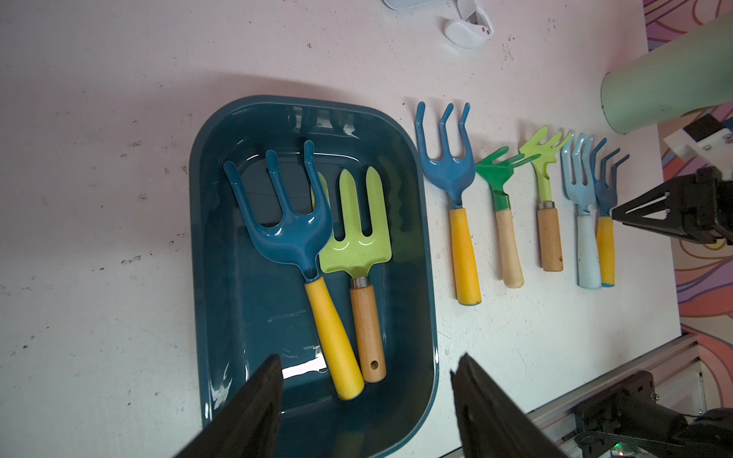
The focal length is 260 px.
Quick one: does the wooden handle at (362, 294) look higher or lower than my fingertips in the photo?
Higher

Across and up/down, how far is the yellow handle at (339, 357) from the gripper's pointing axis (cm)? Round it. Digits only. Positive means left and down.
(2, 11)

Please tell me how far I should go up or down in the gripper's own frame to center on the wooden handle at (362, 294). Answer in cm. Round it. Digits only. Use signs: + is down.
7

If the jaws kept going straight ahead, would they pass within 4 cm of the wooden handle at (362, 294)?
No

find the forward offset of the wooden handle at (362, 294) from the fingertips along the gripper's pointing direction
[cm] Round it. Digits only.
12

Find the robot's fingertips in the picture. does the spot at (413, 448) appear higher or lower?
Lower

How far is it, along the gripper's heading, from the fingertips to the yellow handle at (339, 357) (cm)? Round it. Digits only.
9

